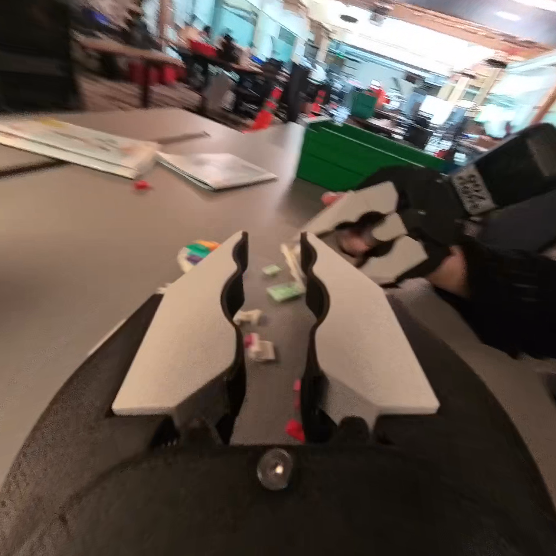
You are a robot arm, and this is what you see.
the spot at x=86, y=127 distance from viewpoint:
480mm.
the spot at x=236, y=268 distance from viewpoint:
106mm.
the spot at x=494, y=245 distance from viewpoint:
978mm.
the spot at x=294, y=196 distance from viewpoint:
510mm.
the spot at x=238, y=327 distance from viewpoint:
220mm.
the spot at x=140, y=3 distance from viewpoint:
4269mm.
